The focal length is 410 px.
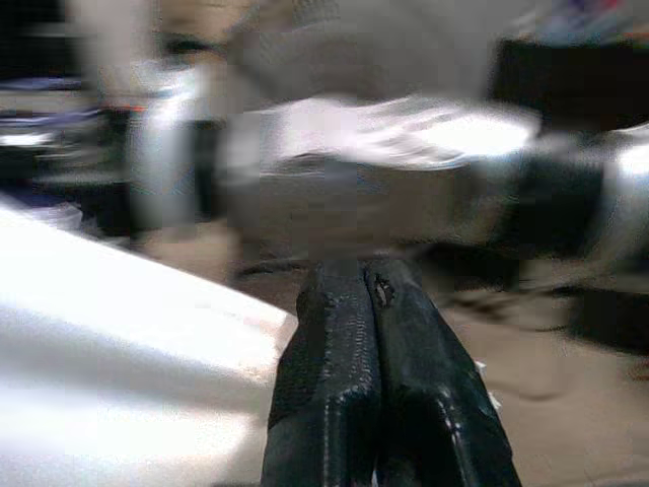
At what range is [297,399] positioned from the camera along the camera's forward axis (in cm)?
5.8

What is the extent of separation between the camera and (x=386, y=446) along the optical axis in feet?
0.197

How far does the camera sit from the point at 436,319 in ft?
0.224

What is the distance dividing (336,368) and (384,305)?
1.7 cm

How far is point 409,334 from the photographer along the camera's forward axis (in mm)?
65

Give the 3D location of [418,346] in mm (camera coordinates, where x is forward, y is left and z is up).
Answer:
(63, -14, -16)

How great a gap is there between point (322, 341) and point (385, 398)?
0.041 ft

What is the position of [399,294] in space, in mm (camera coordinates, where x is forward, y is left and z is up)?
(73, -13, -9)

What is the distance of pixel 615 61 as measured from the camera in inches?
33.78

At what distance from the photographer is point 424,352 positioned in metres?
0.061

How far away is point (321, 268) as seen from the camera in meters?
0.076

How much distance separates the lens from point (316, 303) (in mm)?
69

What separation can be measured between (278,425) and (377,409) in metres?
0.014

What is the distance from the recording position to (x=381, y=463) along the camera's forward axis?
0.060 meters

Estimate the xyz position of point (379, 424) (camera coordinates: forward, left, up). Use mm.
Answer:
(60, -8, -26)
